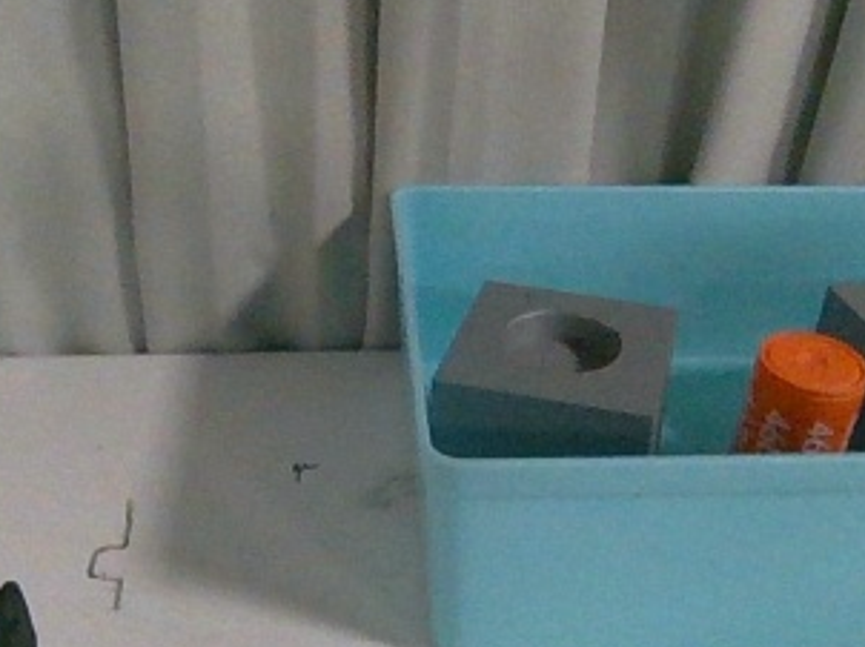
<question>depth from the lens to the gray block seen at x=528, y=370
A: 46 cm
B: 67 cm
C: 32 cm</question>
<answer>A</answer>
